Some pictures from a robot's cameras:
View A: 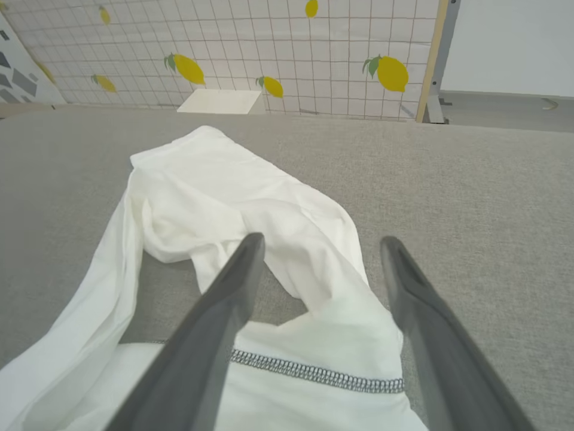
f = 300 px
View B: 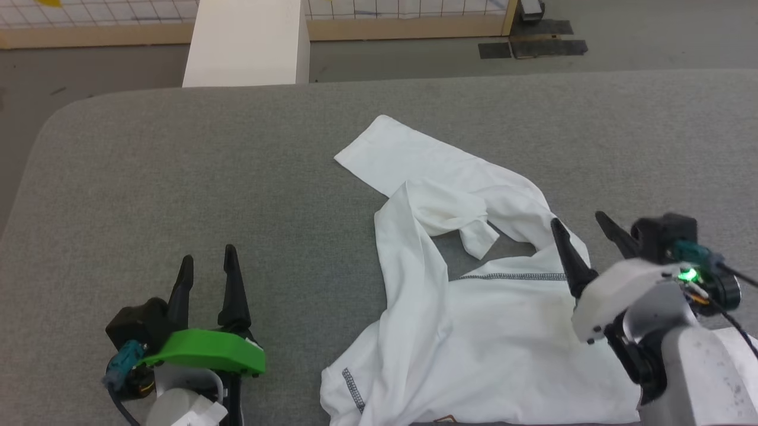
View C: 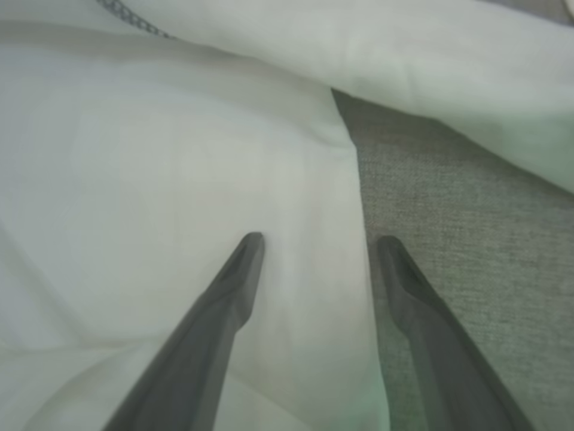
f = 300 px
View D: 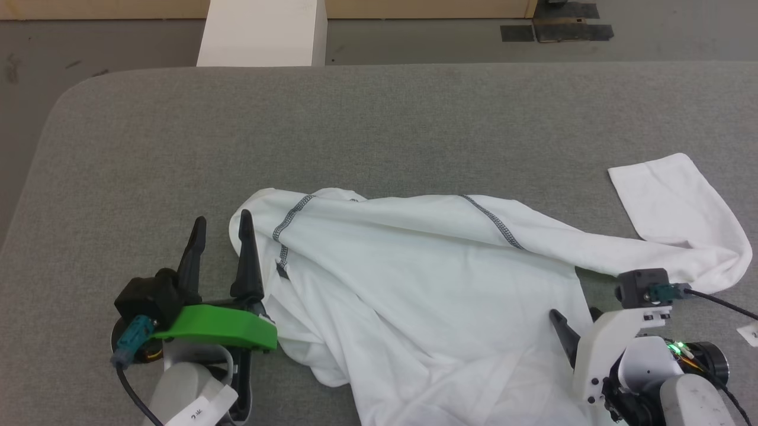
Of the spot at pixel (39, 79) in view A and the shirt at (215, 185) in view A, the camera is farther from the spot at pixel (39, 79) in view A.
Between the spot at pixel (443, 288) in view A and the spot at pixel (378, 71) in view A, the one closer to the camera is the spot at pixel (443, 288) in view A.
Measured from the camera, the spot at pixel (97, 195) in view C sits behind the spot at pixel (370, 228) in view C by 2.2 cm.
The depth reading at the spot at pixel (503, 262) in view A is 19.8 cm.
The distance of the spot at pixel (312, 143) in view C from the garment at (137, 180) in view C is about 7.0 cm.
